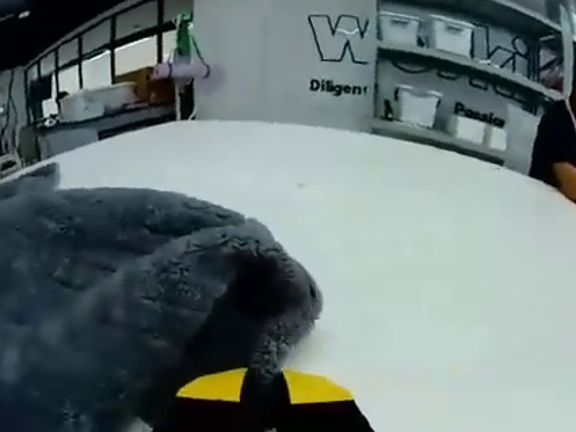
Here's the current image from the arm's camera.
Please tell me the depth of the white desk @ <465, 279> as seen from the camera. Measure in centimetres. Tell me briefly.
The white desk @ <465, 279> sits 19.5 centimetres from the camera.
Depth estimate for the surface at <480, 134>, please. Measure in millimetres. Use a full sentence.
The camera is separated from the surface at <480, 134> by 1637 millimetres.
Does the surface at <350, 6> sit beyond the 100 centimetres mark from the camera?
yes
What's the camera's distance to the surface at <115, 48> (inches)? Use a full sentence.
Along the camera's viewing axis, the surface at <115, 48> is 127.8 inches out.
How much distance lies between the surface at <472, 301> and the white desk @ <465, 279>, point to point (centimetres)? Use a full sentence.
In the real scene, the surface at <472, 301> and the white desk @ <465, 279> are separated by 2.7 centimetres, point to point.
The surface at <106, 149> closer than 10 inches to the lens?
no
